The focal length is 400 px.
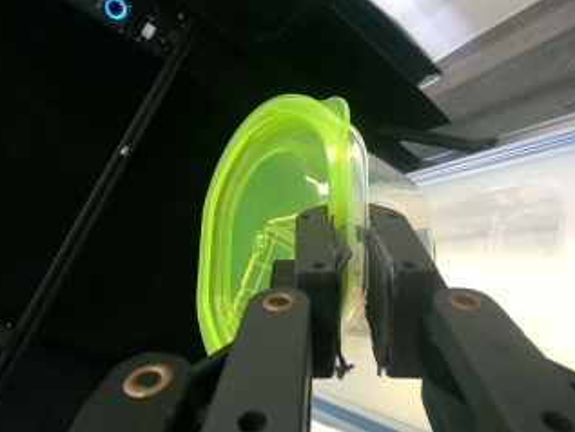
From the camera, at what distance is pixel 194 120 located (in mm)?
1246

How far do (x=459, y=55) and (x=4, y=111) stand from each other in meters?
1.713

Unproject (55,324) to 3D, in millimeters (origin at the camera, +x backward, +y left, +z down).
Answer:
(-1022, 579, 270)

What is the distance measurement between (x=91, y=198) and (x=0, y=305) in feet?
1.032

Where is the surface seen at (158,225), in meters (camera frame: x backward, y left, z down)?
(-1.177, 0.373, 0.029)

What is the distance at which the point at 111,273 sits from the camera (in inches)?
43.37

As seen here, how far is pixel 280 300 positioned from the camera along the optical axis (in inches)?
3.06

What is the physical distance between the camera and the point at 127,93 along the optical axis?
1148 mm

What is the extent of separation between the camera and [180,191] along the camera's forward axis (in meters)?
1.214

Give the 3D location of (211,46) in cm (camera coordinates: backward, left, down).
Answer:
(-124.8, 23.6, -53.1)

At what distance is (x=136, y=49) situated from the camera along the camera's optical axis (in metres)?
1.165

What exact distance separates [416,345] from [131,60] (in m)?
1.266

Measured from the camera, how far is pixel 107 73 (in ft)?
3.686

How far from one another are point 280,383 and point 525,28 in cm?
186.2

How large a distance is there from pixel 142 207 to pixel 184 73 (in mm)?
430

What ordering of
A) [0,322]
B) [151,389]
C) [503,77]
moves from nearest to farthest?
[151,389], [0,322], [503,77]

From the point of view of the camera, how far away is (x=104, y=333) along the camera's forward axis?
3.559 feet

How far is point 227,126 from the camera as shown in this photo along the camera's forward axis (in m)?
1.305

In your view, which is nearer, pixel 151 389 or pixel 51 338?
pixel 151 389

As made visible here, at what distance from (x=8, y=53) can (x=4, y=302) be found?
1.973 ft

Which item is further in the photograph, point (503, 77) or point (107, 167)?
point (503, 77)

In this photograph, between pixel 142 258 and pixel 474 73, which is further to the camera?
pixel 474 73

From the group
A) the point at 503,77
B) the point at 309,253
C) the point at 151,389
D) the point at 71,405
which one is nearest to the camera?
the point at 151,389
